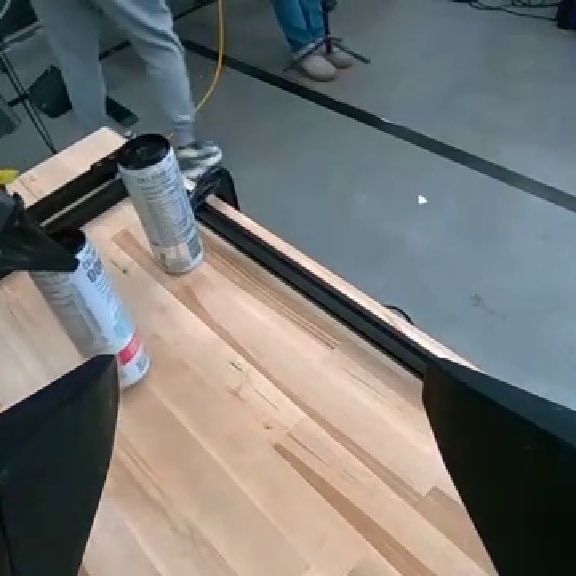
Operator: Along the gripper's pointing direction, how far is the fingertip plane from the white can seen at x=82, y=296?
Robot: Close to 0.306 m.
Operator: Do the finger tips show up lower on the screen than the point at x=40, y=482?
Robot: No.
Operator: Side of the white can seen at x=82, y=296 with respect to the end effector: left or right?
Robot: Looks like left.
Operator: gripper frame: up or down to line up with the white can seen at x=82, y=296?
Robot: Shift down.
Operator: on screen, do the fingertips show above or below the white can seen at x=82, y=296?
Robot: The fingertips appear below the white can seen at x=82, y=296 in the picture.
